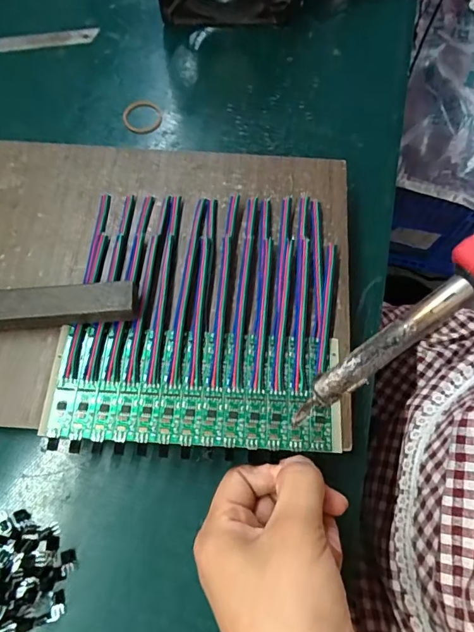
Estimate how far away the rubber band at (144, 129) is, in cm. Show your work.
Opposite edges: (122, 117), (162, 117)
True span ≈ 3.4 cm
Apparent span = 162 - 122 = 40 px
Focal length ≈ 440 px
Depth = focal length · true span / apparent span = 440 · 3.4 / 40 = 37.4 cm
